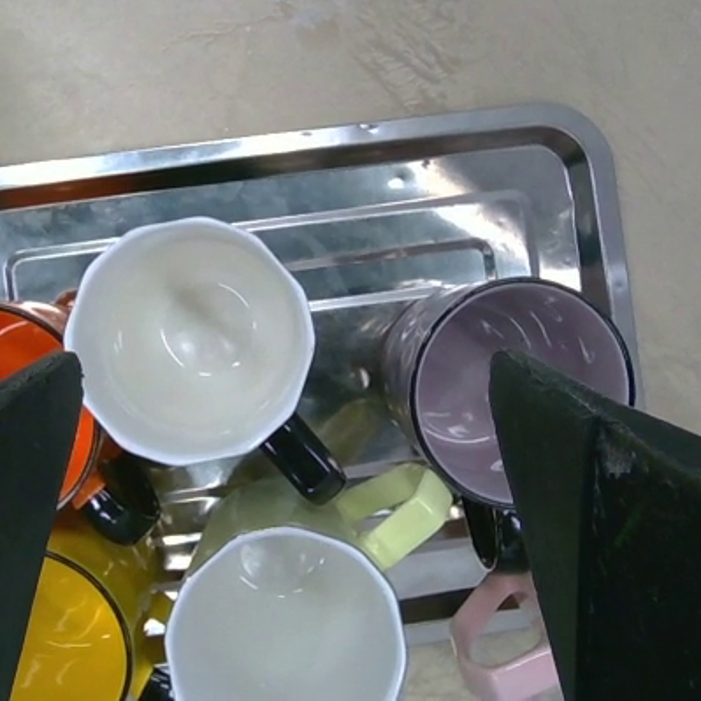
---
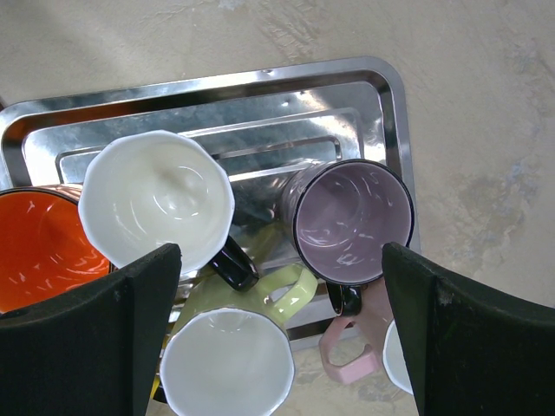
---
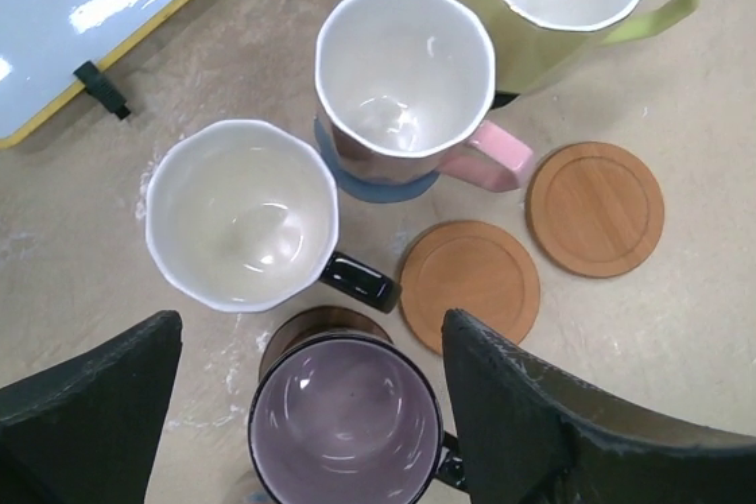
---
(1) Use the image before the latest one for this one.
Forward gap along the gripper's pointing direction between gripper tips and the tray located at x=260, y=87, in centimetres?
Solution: 18.8
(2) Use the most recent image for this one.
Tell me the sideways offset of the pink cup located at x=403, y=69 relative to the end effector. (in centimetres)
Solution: right: 4.7
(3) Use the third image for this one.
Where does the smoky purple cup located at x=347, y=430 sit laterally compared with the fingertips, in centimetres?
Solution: right: 1.2
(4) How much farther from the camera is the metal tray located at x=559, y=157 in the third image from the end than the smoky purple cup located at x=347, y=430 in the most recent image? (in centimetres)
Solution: 7.8
